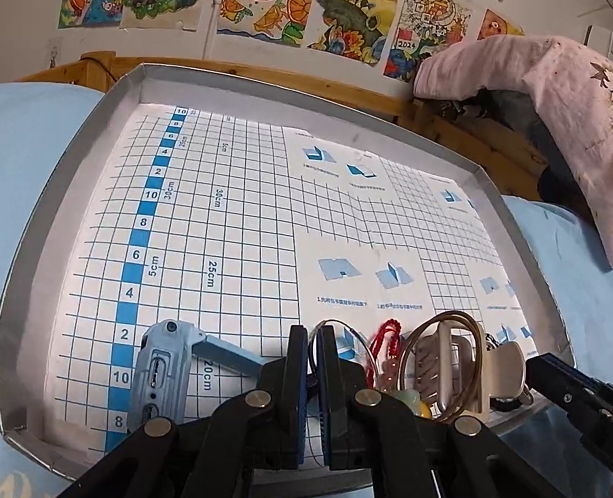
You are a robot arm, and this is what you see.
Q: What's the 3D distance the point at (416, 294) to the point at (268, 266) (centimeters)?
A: My estimate is 9.8 cm.
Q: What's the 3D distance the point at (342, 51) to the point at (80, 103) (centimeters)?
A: My estimate is 89.8 cm.
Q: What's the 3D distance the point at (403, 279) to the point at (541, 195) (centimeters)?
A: My estimate is 53.6 cm.
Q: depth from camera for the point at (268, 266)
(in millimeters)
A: 166 mm or so.
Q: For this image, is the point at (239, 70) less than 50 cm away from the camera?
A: no
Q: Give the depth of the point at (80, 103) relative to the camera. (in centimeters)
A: It's about 18.0 cm away.
